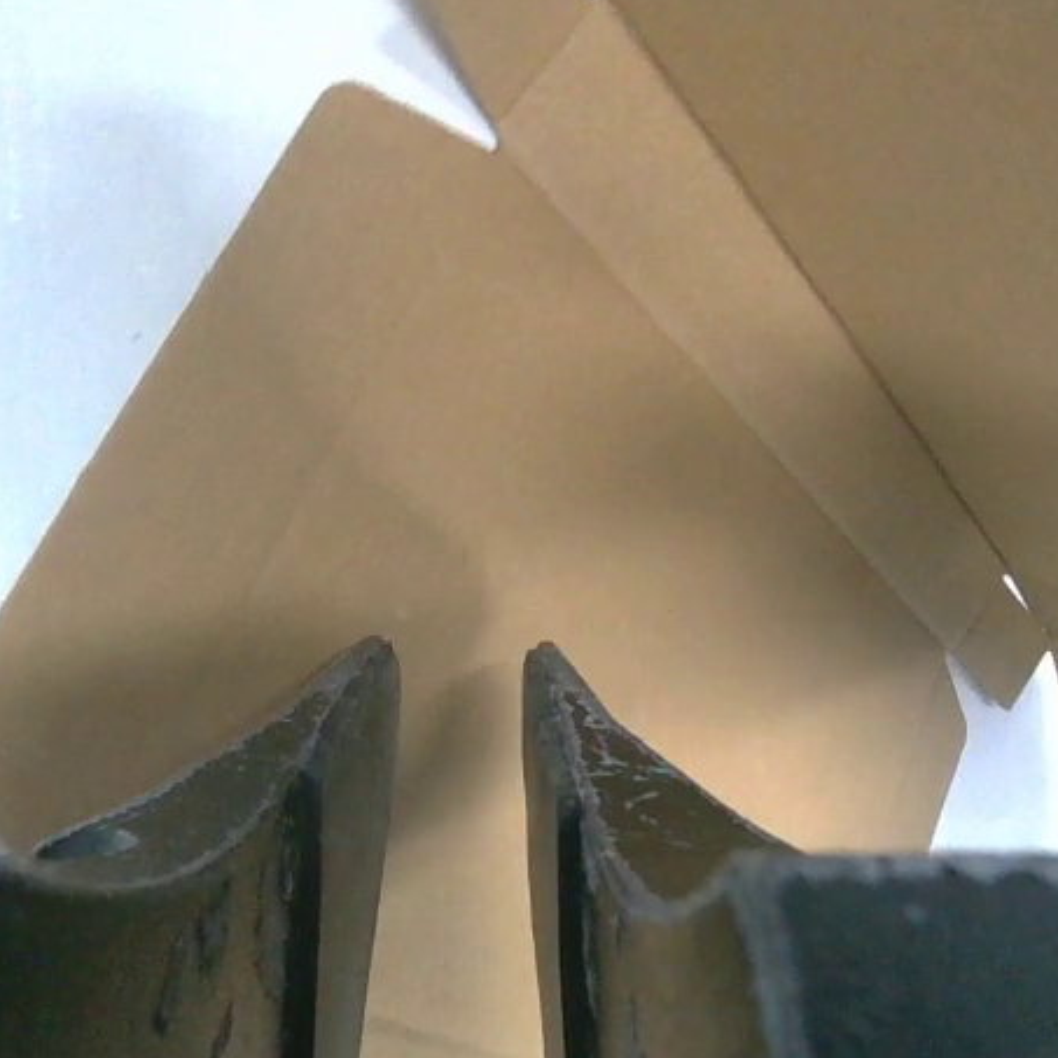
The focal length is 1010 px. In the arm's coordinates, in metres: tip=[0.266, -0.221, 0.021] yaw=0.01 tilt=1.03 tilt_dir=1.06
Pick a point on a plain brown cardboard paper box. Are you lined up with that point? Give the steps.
Plain brown cardboard paper box: at (510, 423)
Spot straight below the gripper: (402, 647)
Error right in the image ≈ 0.019 m
Error up in the image ≈ 0.037 m
Image right, in the arm's axes = (cos(yaw), sin(yaw)) = (cos(0.01), sin(0.01)) = (1.000, 0.010)
Image up, in the arm's axes = (-sin(yaw), cos(yaw)) = (-0.010, 1.000)
Move = error right × image right + error up × image up = 0.019 × (1.000, 0.010) + 0.037 × (-0.010, 1.000) = (0.019, 0.037) m
Goal = tip + move = (0.266, -0.221) + (0.019, 0.037) = (0.285, -0.184) m
Distance to move = √(0.019² + 0.037²) = 0.042 m
Lined up (within 0.02 m)? 0.042 ≥ 0.02, so no
